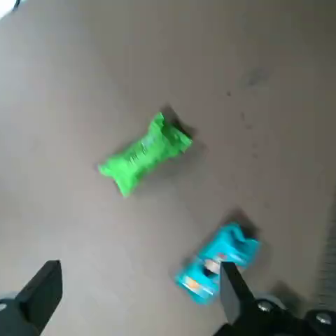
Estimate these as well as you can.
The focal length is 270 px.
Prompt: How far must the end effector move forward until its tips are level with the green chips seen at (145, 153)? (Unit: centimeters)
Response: 20.3 cm

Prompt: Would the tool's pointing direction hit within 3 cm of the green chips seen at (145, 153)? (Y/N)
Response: N

